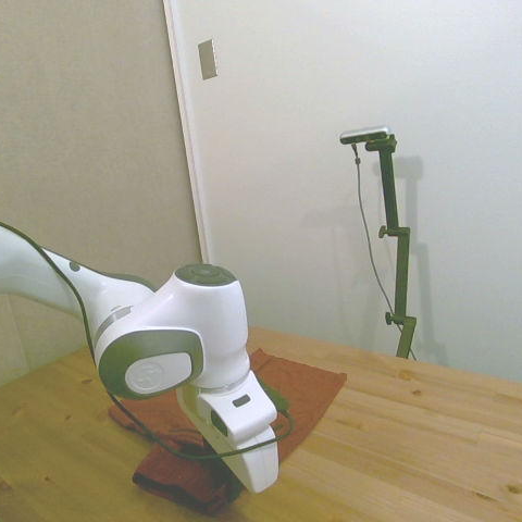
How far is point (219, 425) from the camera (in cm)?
48.9
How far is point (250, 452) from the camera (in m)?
0.476
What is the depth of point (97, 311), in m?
0.514
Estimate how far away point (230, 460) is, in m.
0.529
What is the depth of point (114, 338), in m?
0.439
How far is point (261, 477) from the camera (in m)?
0.487
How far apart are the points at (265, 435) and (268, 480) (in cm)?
5.2
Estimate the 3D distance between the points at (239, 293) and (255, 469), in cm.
19.6
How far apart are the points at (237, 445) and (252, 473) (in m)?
0.036
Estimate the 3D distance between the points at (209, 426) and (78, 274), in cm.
25.6
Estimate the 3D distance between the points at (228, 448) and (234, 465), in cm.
2.2
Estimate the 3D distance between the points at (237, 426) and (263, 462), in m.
0.056
